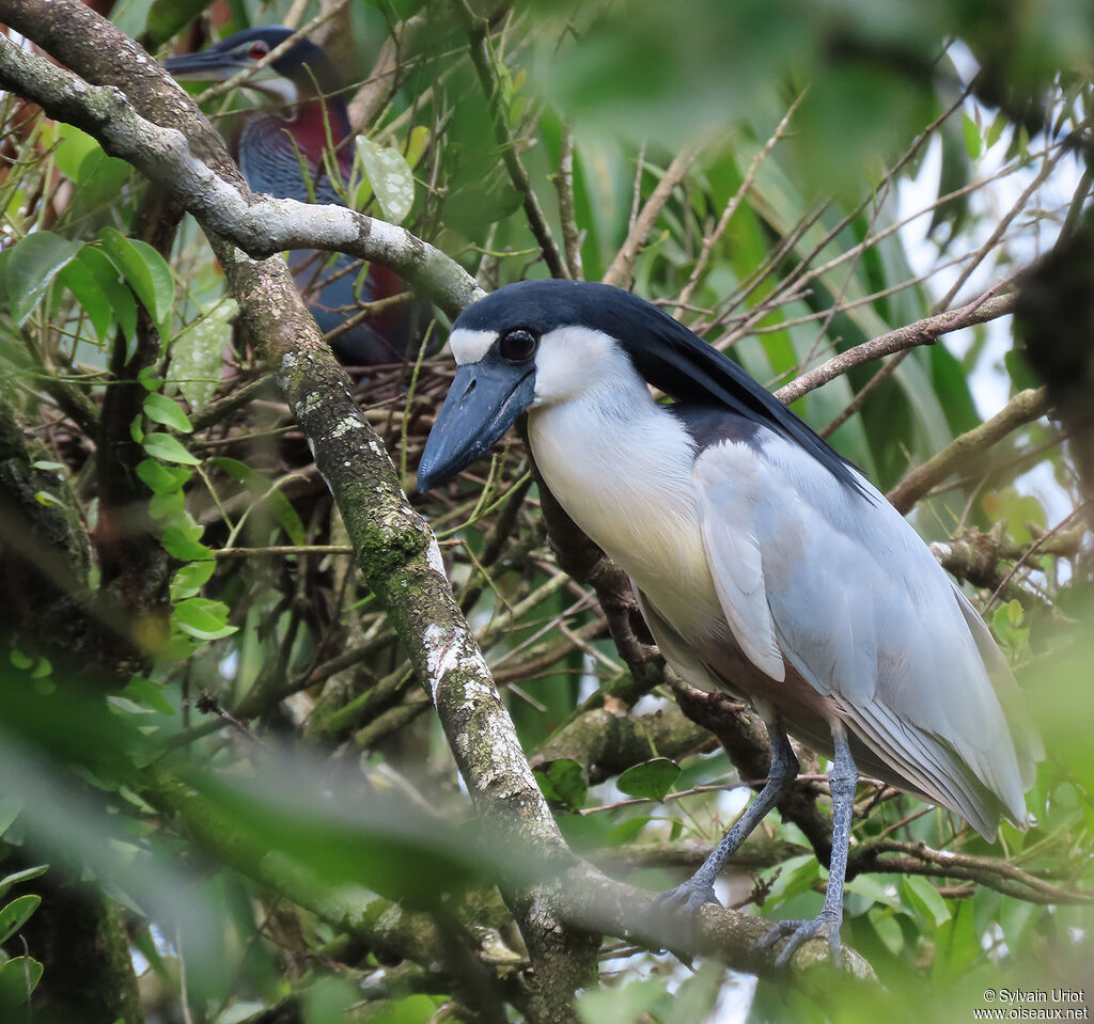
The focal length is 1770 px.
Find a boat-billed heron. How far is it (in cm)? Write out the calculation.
Pixel: (746, 560)
Endpoints: (495, 292), (1019, 822)
Apparent size = √((1019 - 495)² + (822 - 292)²) = 745 px
True size ≈ 37.5 cm
Depth = focal length × true size / apparent size = 1770 × 37.5 / 745 = 89.1 cm
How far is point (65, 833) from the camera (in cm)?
41.6
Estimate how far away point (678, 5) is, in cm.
42.4
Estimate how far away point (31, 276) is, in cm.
77.8
